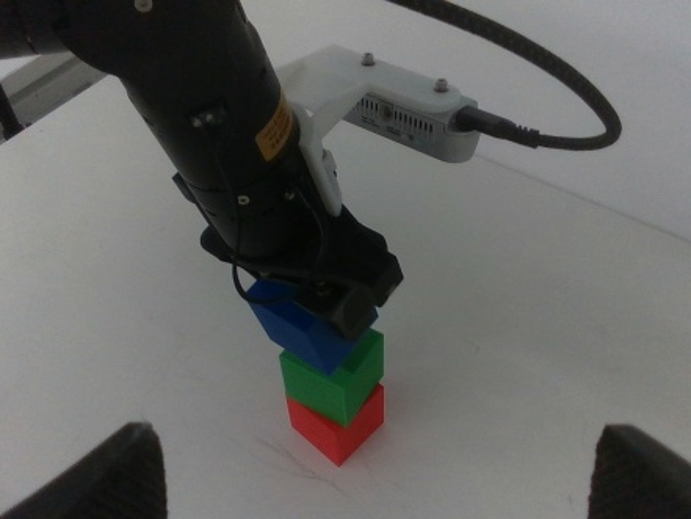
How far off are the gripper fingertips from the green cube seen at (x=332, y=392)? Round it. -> Approximately 34 centimeters.
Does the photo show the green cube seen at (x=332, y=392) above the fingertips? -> Yes.
